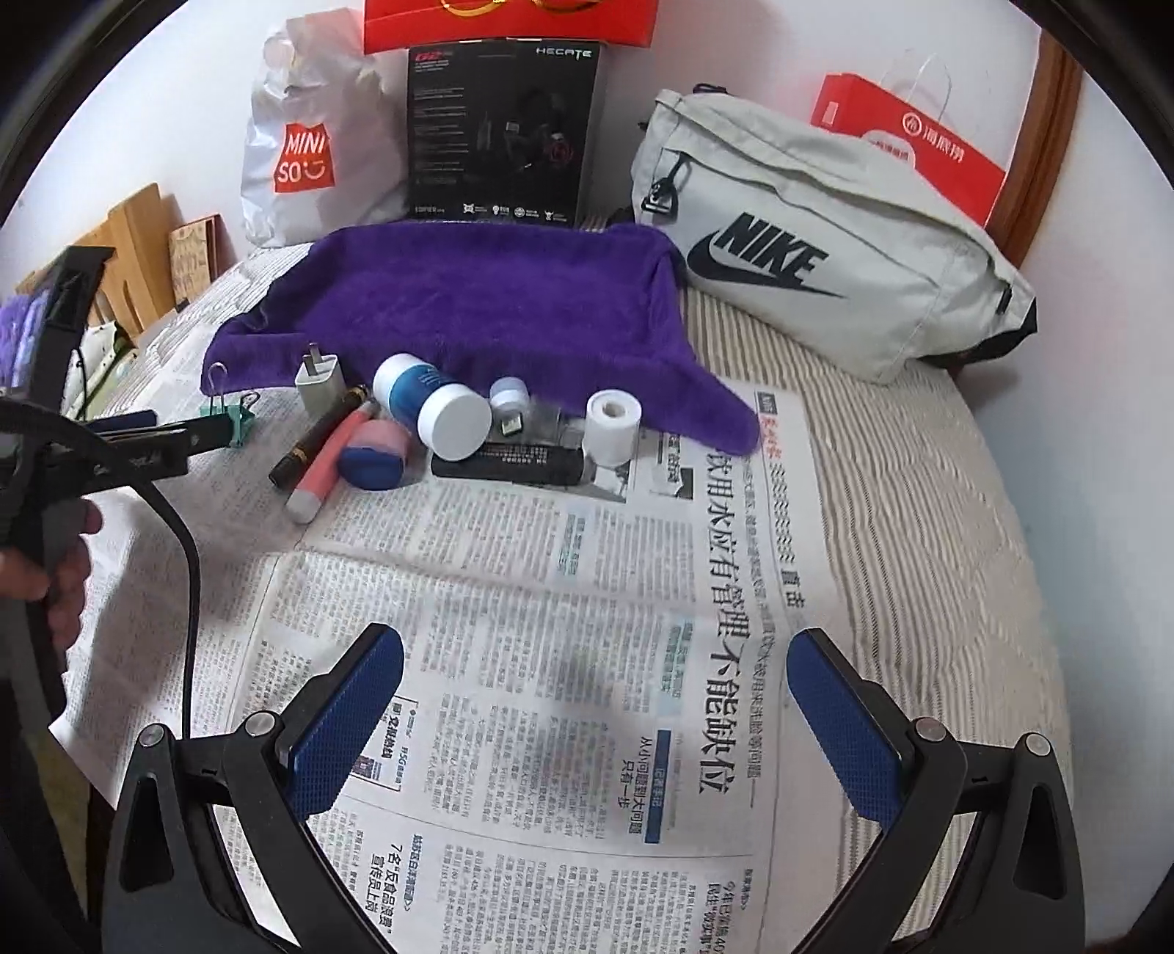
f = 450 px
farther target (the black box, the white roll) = the black box
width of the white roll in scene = 2.9 centimeters
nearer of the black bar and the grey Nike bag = the black bar
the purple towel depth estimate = 32.2 centimeters
